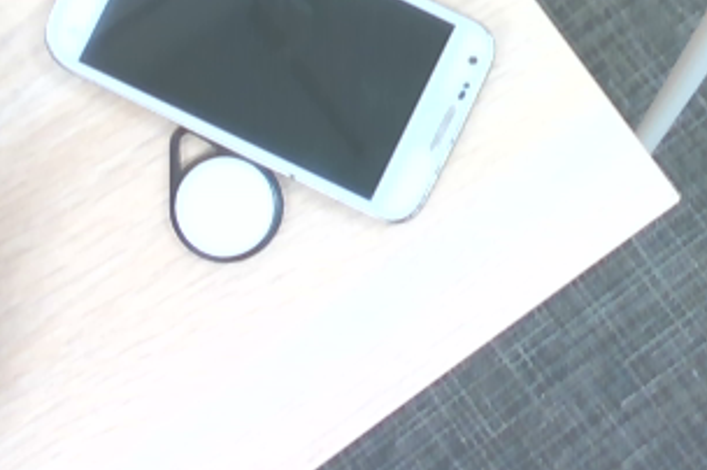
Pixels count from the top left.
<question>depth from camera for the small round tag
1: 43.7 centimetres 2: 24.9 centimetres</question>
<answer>1</answer>
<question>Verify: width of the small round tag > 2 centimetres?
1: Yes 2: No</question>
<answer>1</answer>
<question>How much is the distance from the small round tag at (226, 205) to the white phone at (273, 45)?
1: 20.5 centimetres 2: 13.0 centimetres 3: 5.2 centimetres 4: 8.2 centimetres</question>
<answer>3</answer>
